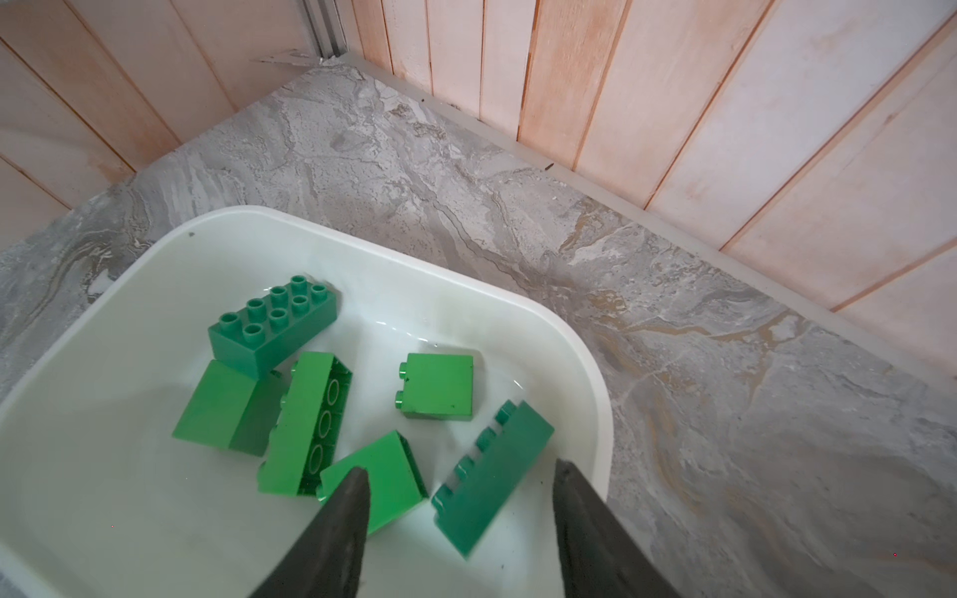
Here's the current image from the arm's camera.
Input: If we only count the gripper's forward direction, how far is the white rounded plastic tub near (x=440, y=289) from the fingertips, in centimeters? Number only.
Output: 9.3
